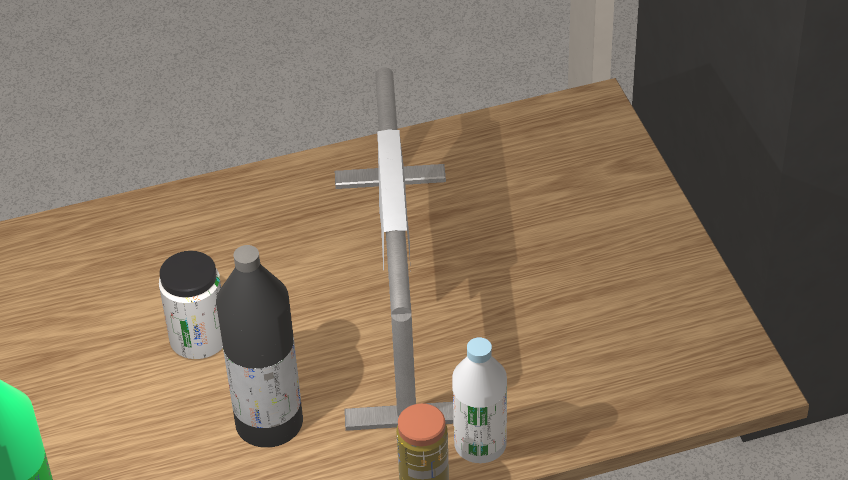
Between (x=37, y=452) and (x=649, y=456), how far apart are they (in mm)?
769

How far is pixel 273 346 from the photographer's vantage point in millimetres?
2325

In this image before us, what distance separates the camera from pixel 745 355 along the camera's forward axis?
2539 millimetres

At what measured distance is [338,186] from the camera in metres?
2.777

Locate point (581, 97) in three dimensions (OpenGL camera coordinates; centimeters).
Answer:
(23.8, 21.6, -290.7)

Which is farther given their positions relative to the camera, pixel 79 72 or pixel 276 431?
pixel 79 72

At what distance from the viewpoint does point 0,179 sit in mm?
4113

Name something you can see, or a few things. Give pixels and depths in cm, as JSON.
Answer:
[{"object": "jar", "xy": [422, 443], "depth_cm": 230.2}]

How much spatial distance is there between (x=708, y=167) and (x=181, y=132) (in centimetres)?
132.0

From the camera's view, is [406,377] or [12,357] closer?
[406,377]

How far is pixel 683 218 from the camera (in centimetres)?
272.1

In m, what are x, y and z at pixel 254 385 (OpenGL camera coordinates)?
(-0.209, -0.179, -2.367)

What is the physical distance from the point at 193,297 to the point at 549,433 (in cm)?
49.0

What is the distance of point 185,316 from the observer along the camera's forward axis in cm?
249.5

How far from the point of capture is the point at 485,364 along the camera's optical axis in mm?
2324

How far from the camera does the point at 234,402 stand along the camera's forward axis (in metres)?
2.420

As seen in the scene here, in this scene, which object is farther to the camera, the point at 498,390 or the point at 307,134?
the point at 307,134

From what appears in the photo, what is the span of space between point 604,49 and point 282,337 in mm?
1833
